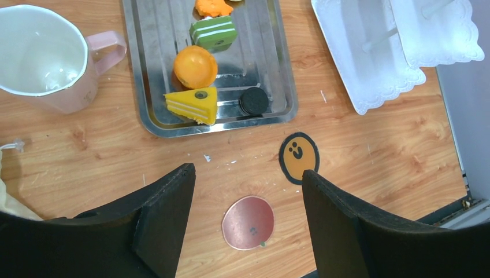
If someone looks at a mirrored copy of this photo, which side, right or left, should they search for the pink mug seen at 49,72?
right

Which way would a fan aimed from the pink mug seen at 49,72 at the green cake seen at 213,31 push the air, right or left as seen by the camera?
right

